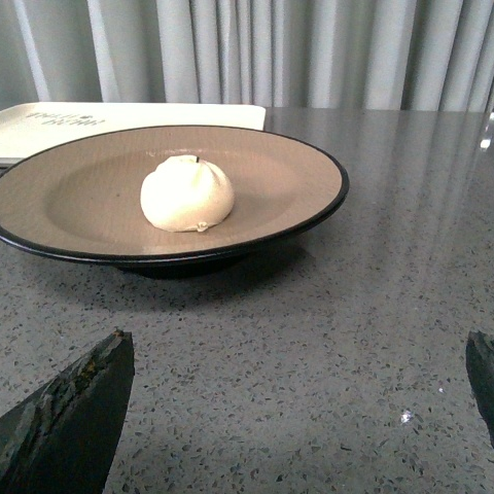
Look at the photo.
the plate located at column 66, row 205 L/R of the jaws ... left
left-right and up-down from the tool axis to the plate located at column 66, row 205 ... left 13.5 cm, down 3.8 cm
